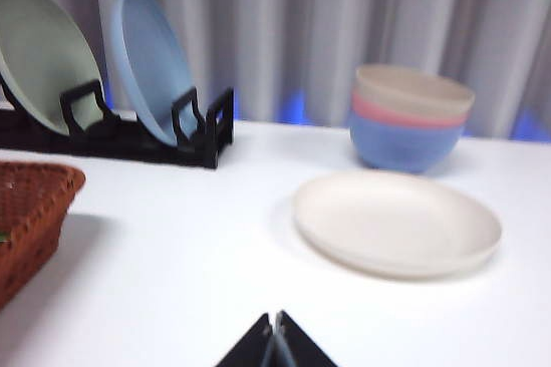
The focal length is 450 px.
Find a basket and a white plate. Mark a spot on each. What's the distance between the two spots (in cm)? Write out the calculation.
Basket: pixel (20, 199), depth ≈ 40.1 cm
White plate: pixel (381, 223), depth ≈ 47.6 cm
Offset in the image plane ≈ 33.7 cm
Depth offset = 47.6 − 40.1 = 7.5 cm
Distance = √(offset in the image plane² + depth offset²) = √(33.7² + 7.5²) = 34.5 cm
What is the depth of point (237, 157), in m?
0.634
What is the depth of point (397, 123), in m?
0.533
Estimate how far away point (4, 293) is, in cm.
32.1
